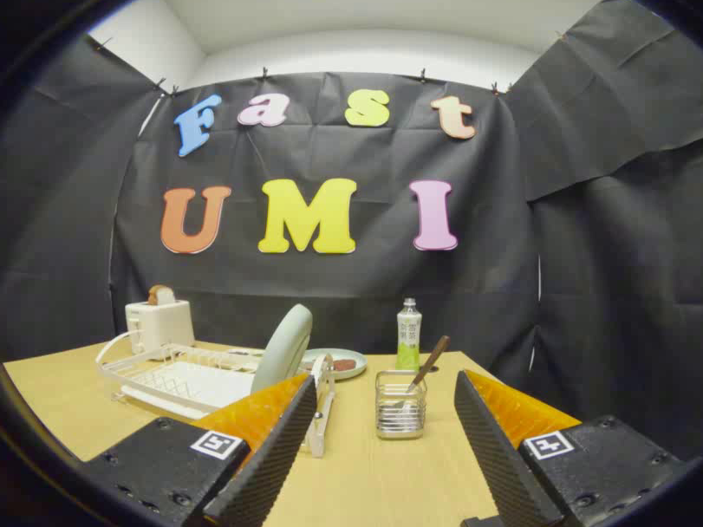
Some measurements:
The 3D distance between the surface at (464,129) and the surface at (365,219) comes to 0.682 meters.
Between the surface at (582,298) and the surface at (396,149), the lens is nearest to the surface at (582,298).
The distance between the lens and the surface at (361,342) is 0.937 meters.
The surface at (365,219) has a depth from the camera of 1.001 meters.
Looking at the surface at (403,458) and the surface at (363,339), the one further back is the surface at (363,339).
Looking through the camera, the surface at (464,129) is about 1.049 meters away.
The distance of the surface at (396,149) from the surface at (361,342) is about 0.869 meters.
